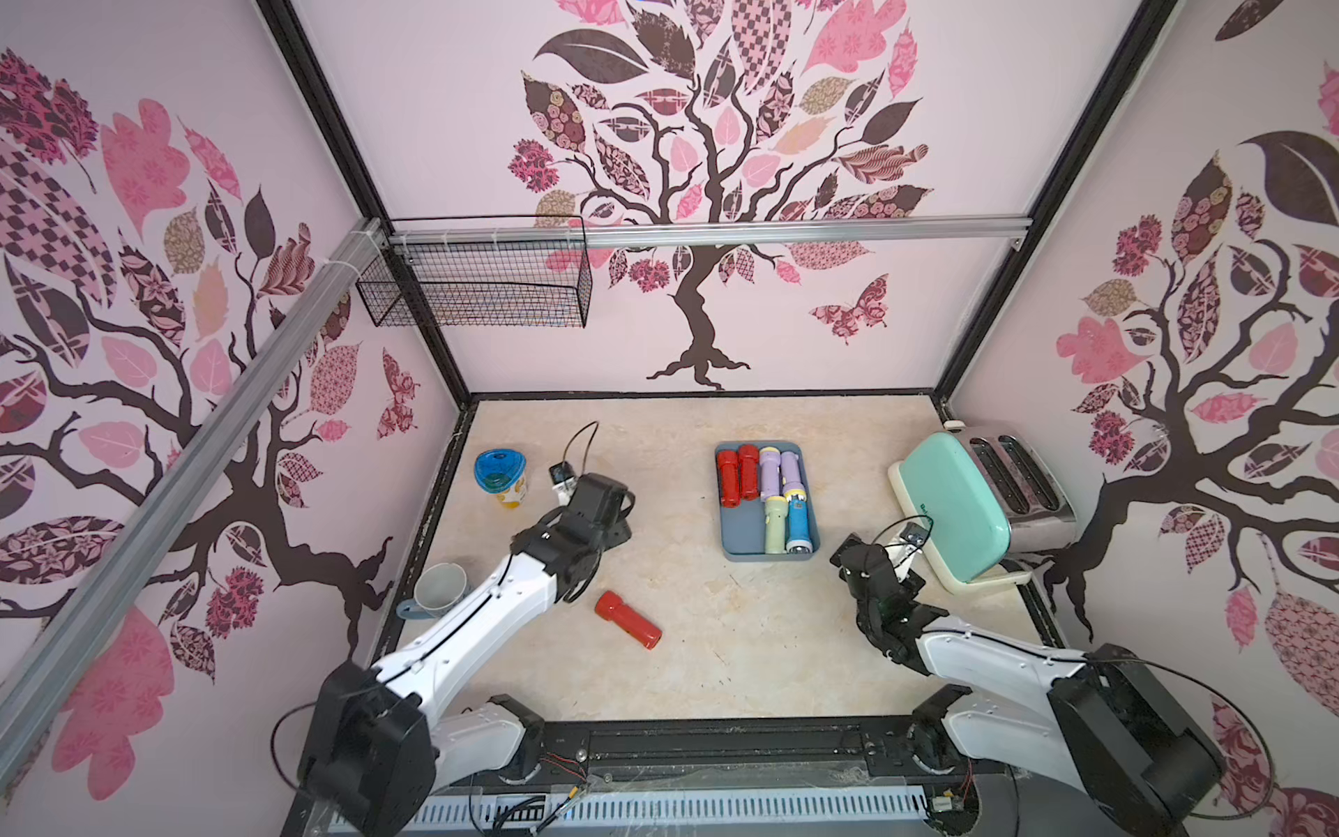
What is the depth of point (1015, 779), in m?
0.714
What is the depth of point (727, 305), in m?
1.116
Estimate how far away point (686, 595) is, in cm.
91.7
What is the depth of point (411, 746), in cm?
40.3
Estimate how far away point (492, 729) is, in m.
0.590
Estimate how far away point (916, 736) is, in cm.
68.3
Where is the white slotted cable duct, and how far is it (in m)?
(893, 799), 0.720 m
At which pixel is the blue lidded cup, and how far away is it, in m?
(502, 472), 0.966 m
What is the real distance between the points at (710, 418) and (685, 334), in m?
0.204
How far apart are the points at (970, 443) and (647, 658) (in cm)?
66.8
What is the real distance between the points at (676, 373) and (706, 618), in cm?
59.1
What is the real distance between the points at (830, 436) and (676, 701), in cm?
65.7
